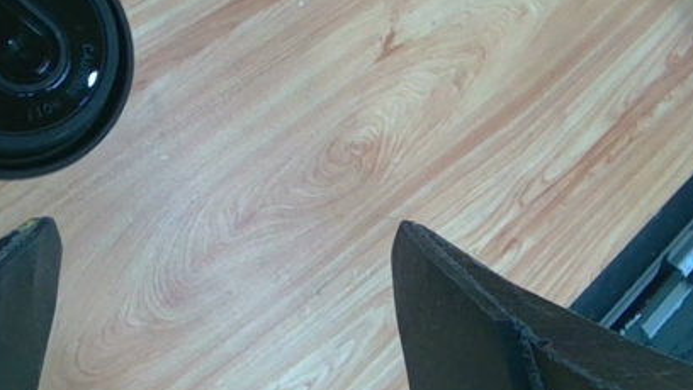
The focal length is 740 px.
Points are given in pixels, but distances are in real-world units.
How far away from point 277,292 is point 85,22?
0.19 metres

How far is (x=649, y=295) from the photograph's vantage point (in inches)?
21.18

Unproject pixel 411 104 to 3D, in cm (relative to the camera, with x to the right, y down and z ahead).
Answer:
(3.7, -5.4, 44.1)

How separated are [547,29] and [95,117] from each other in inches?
13.53

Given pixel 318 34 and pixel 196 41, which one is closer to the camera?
pixel 196 41

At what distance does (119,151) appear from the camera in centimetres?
34.6

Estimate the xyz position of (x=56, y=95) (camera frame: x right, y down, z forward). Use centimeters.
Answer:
(-9.7, -3.3, 23.4)

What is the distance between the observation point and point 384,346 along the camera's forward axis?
42.2cm

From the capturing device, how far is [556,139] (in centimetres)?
50.1

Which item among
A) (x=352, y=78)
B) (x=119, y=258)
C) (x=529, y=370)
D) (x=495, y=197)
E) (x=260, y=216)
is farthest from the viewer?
(x=495, y=197)

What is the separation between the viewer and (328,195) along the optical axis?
40.7 cm

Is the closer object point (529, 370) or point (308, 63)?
point (529, 370)

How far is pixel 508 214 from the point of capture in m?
0.47

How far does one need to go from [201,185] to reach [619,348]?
29.4cm

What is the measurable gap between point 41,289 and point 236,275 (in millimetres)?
246

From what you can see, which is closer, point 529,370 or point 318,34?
point 529,370

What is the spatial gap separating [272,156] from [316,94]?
0.149 feet

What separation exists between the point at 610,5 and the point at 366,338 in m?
0.30

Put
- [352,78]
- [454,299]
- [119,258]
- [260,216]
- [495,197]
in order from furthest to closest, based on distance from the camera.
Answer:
[495,197], [352,78], [260,216], [119,258], [454,299]

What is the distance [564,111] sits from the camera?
506mm

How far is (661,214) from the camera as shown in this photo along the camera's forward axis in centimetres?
55.0

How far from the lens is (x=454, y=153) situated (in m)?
0.46

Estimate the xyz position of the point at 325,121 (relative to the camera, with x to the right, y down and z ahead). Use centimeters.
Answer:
(-1.3, -4.1, 40.9)
